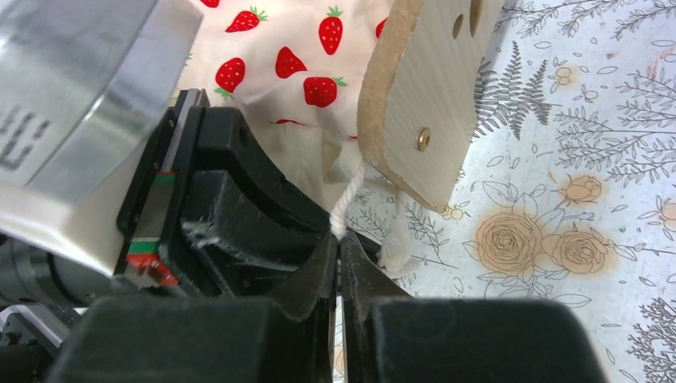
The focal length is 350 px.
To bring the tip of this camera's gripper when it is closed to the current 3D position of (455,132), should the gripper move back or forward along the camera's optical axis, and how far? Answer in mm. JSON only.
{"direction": "forward", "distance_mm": 64}

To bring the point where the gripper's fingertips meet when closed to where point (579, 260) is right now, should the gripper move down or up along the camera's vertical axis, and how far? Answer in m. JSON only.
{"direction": "down", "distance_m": 0.022}

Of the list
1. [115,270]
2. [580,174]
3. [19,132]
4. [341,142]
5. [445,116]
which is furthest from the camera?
[580,174]

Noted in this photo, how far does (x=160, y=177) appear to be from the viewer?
10.4 centimetres

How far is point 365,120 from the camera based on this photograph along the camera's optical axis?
13.2cm

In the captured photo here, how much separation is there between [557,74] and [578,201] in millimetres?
91

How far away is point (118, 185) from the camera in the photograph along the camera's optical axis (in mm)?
96

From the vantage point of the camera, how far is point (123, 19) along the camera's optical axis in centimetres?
5.9

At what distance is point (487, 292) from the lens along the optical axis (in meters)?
0.230

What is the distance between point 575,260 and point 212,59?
0.775ft

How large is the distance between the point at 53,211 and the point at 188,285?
0.139 ft

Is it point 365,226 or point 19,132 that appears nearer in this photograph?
point 19,132

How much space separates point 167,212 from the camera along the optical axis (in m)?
0.097

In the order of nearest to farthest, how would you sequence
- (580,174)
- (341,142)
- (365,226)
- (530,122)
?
(341,142), (580,174), (530,122), (365,226)

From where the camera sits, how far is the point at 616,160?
21.3 cm

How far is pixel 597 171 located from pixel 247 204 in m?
0.219

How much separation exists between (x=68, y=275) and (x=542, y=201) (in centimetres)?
25.5

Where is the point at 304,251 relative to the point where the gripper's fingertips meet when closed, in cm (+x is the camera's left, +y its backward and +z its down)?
(1.4, 0.8, 0.5)

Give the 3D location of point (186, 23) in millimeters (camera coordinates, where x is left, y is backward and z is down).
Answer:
(32, -70, -35)

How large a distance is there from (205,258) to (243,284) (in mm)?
42

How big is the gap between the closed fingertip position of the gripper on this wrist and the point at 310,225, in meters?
0.014

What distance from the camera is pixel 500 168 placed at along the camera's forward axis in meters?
0.243

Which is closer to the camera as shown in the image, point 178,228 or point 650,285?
point 178,228

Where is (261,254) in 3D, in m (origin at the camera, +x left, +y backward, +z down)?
(0.028, -0.121, 0.020)

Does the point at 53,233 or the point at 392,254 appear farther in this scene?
the point at 392,254

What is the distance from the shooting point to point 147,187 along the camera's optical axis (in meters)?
0.104

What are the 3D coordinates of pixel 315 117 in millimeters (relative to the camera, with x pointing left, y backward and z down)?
(12, -154, -35)
